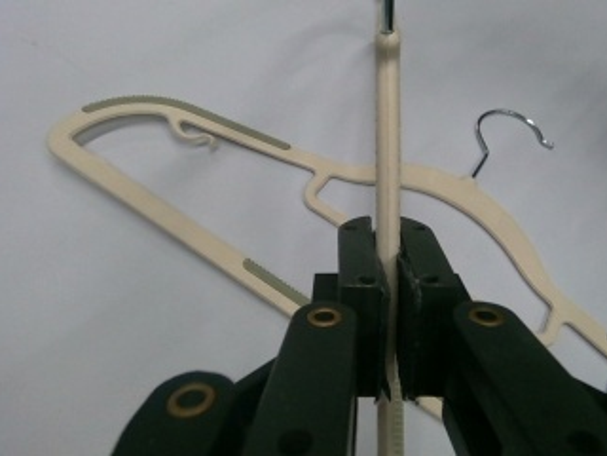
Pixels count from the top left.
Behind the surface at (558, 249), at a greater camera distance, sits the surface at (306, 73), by 2.4 inches.
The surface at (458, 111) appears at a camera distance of 10.9 inches.
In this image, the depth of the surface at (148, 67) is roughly 11.1 inches.
